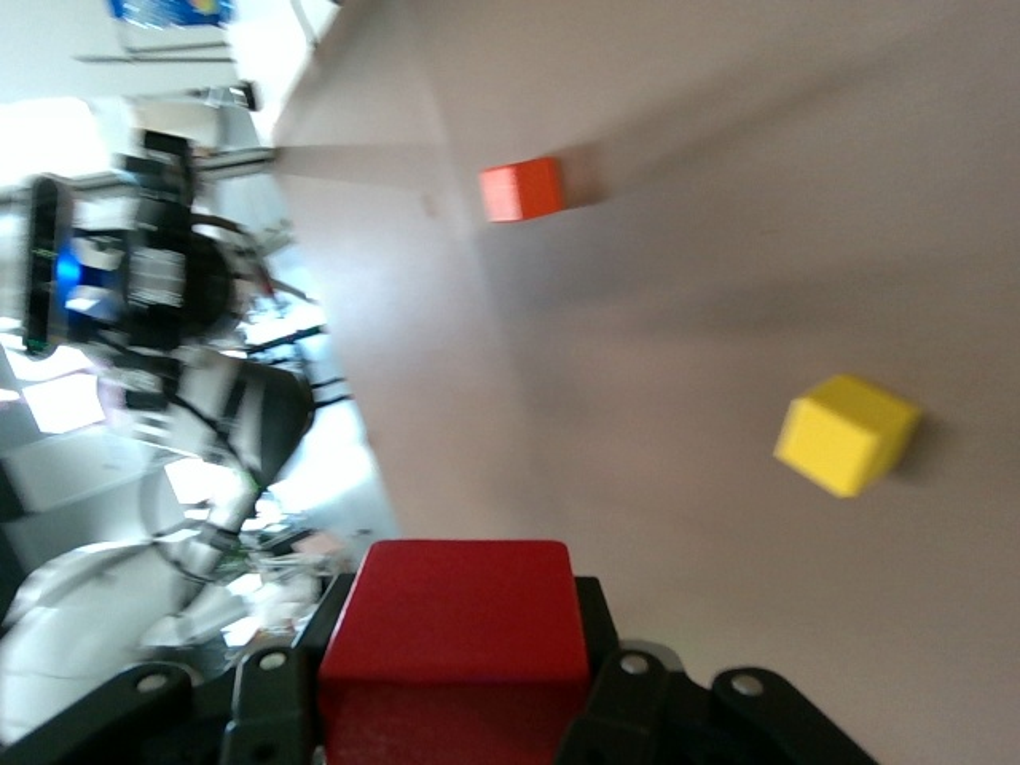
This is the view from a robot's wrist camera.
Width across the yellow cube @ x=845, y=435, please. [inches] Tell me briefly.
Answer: Edge to edge, the yellow cube @ x=845, y=435 spans 3.1 inches.
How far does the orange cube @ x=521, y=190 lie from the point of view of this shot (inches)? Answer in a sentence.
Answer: The estimated depth of the orange cube @ x=521, y=190 from the camera is 21.5 inches.
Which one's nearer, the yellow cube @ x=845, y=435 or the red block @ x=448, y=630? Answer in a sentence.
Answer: Of the yellow cube @ x=845, y=435 and the red block @ x=448, y=630, nearest the camera position is the red block.
